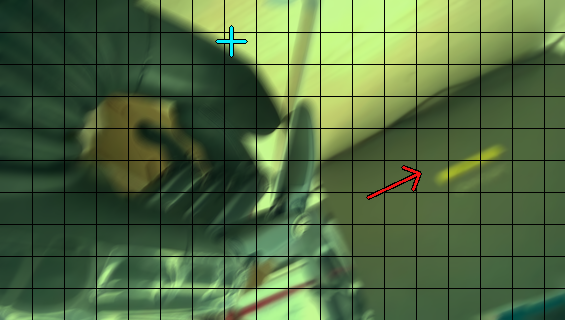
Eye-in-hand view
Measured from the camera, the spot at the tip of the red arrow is 35.5 cm away.
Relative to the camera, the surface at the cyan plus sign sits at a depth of 21.4 cm.
